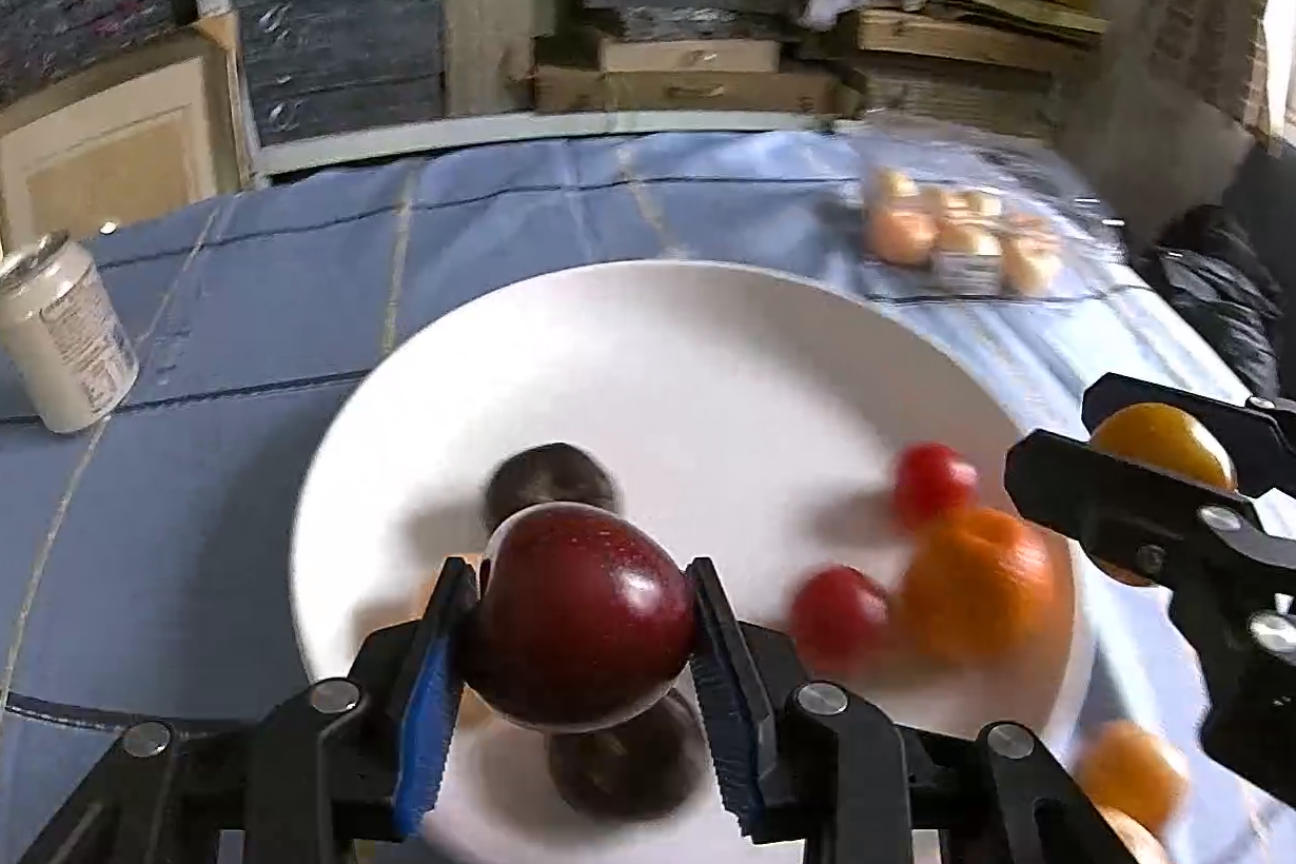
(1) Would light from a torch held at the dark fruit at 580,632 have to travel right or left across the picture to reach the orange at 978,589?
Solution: right
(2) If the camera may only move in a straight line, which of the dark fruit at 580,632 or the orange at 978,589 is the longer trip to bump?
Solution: the orange
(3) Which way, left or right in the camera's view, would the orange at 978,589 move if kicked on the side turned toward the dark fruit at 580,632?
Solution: right
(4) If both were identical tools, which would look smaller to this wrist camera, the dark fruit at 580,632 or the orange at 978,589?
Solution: the orange
